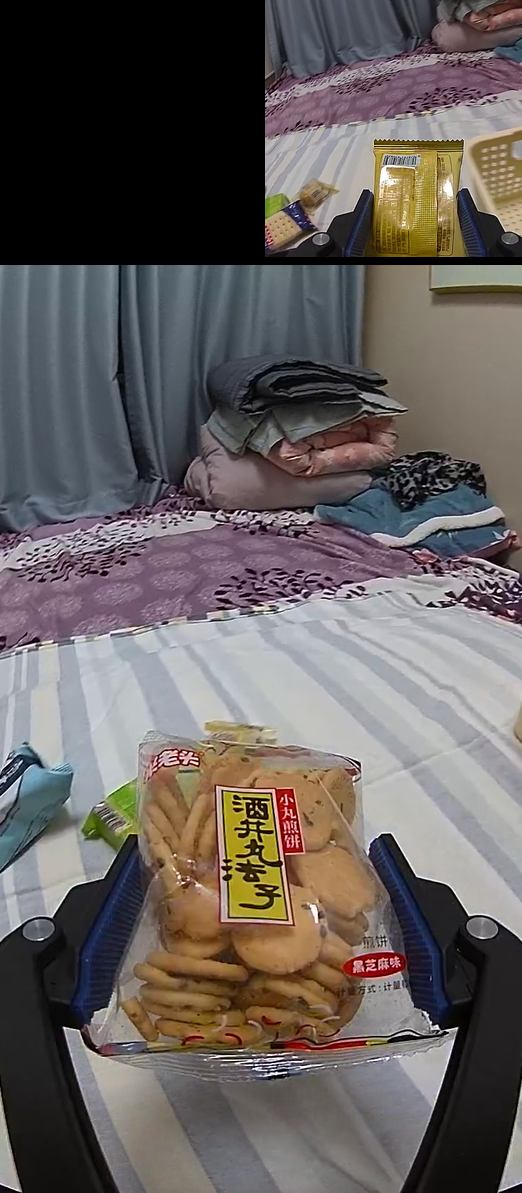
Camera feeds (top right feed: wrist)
Estimate the camera's range to pixel [394, 73]. In mm, please.

1167 millimetres.

Could you estimate how far the flat gold packet @ [414, 200] is from the camera? In mm, please.

114 millimetres.

Depth to the blue cracker pack @ [277, 226], please. In mm, please.

288 millimetres.

How far is pixel [275, 196] from where the picture was taken? In mm, please.

354 millimetres.

How much greater is the camera distance to pixel [431, 127] than to pixel [321, 216]? In mm, please.

195 millimetres.

Quick sanity check: pixel [423, 54] more than 2000 millimetres out from the camera? Write 1 for yes and 0 for no.

0

Which object, pixel [343, 89] or pixel [392, 131], has more distance to the camera?

Pixel [343, 89].

